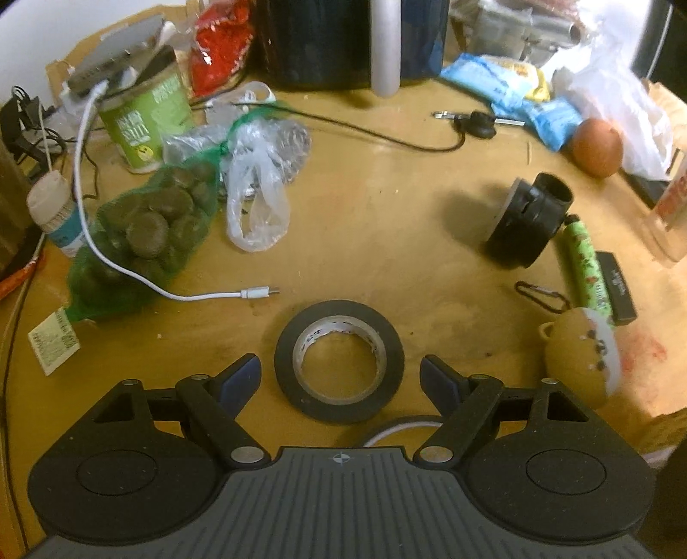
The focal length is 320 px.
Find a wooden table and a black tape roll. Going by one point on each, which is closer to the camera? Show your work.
Wooden table: at (387, 215), depth ~ 20.5 cm
Black tape roll: at (339, 362), depth ~ 16.2 cm
Comparison: 16.2 < 20.5
Answer: black tape roll
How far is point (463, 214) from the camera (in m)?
0.21
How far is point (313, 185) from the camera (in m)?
0.22
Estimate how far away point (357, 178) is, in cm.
22.1
